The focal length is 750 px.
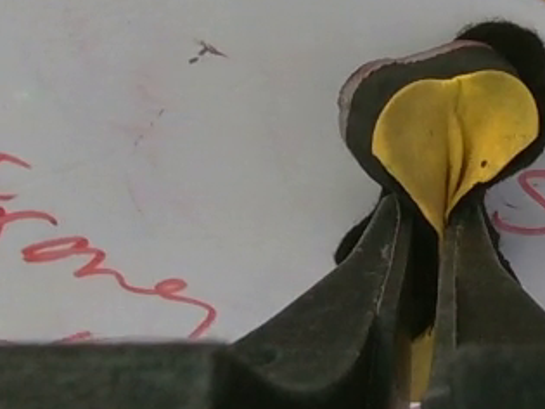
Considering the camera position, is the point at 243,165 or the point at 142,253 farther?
the point at 142,253

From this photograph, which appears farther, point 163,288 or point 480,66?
point 163,288

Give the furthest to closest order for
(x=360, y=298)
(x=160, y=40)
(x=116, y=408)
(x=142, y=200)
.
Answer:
(x=142, y=200)
(x=160, y=40)
(x=360, y=298)
(x=116, y=408)

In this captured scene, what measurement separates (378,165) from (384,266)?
26 mm

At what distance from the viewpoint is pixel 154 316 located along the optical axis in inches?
8.22

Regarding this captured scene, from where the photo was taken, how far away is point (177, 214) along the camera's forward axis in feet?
0.605

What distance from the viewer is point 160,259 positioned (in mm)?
195

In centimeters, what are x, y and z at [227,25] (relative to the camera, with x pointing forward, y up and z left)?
(14.9, 3.5, 0.8)

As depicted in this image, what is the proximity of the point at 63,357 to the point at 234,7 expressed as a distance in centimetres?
11.7

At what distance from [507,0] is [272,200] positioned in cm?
7.2

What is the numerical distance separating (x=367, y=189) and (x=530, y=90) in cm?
5.3

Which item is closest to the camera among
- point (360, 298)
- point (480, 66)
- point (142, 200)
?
point (360, 298)

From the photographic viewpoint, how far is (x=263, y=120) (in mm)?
162

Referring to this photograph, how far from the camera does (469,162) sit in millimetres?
130

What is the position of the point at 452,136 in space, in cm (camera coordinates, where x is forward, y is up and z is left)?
(12.8, 1.2, -3.1)

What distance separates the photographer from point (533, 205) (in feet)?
0.513

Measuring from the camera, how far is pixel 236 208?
0.588 ft

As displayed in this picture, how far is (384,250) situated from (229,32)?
61 millimetres

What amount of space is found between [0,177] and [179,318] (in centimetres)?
5.4

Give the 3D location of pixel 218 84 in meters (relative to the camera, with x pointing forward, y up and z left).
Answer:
(0.158, 0.025, 0.010)

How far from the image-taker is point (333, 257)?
0.185m

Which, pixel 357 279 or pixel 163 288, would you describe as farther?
pixel 163 288

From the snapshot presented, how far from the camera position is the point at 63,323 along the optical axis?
22.0 cm
